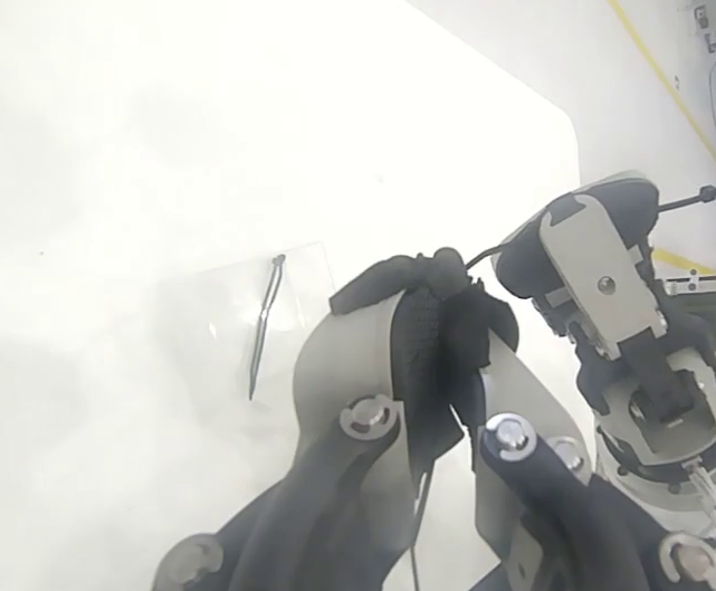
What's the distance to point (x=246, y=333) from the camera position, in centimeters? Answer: 35.5 cm
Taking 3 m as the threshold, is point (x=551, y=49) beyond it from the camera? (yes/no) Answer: no
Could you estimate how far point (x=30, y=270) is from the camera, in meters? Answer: 0.282 m
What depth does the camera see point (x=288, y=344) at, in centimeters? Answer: 37.7 cm
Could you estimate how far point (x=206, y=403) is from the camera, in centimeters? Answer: 33.3 cm
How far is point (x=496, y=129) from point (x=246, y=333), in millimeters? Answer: 413 mm
